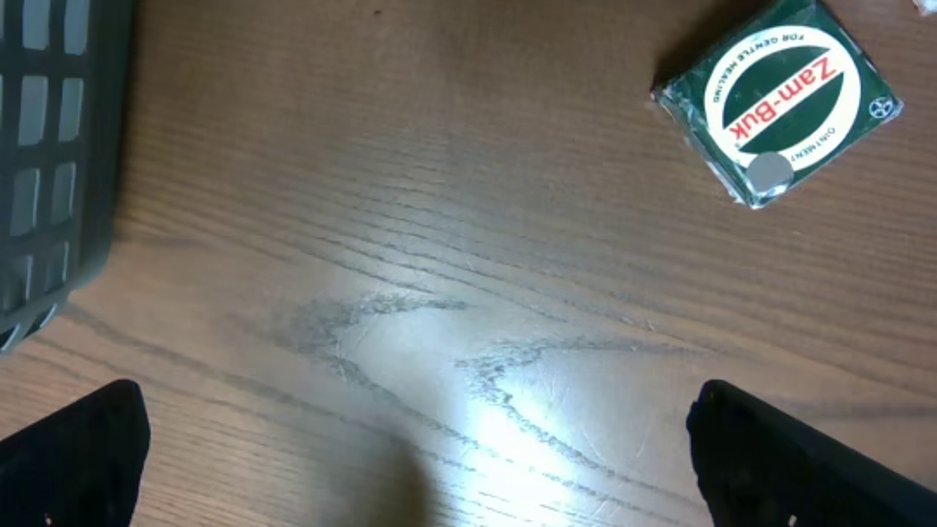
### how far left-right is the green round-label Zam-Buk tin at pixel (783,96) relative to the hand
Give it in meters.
Probably 0.143m to the right.

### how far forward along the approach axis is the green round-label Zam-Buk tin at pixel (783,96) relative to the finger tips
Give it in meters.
0.143m forward.

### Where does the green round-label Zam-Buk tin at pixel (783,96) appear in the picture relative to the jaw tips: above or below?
In the picture, the green round-label Zam-Buk tin at pixel (783,96) is above the jaw tips.

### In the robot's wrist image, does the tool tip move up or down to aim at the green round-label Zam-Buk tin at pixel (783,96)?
Needs to go up.

